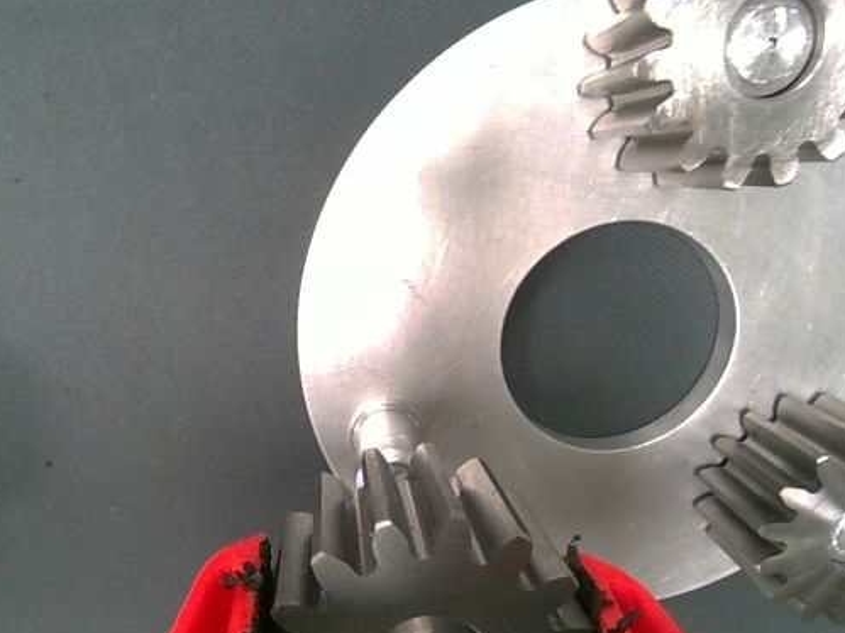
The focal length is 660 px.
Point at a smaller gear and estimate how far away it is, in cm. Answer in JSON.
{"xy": [793, 506], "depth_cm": 13.3}
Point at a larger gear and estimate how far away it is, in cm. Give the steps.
Position in the image: (429, 605)
Edges: (275, 620), (586, 620)
Size in the image = 586 - 275 = 311 px
Actual size ≈ 3.8 cm
Depth = focal length * actual size / size in the image = 660 * 3.8 / 311 = 8.1 cm
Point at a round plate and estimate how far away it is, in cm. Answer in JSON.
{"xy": [478, 171], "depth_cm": 13.8}
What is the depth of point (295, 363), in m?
0.157
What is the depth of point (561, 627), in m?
0.081
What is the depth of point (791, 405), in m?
0.149
